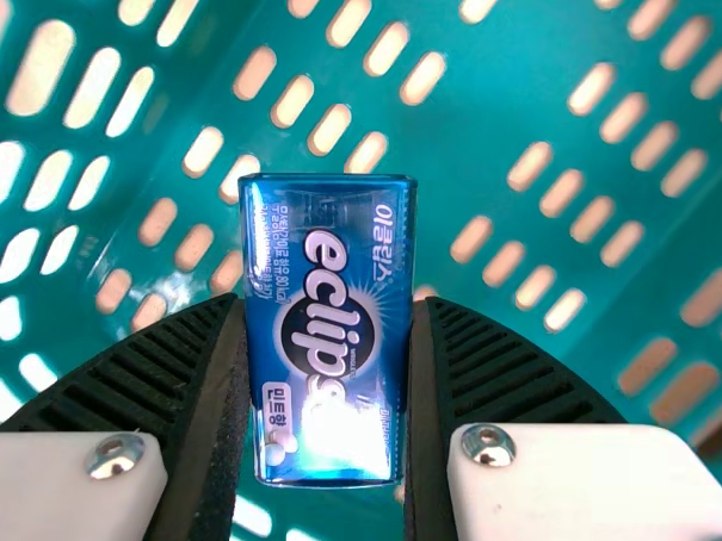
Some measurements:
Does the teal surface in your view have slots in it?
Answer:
Yes, many slots.
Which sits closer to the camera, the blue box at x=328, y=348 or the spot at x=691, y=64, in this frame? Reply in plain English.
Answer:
Closer: the blue box at x=328, y=348
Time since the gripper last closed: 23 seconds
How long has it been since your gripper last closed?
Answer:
It has been 23 seconds since my gripper last closed.
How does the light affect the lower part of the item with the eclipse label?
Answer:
A bright glare washes out part of its lower front.
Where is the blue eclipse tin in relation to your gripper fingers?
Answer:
Between the two fingers.
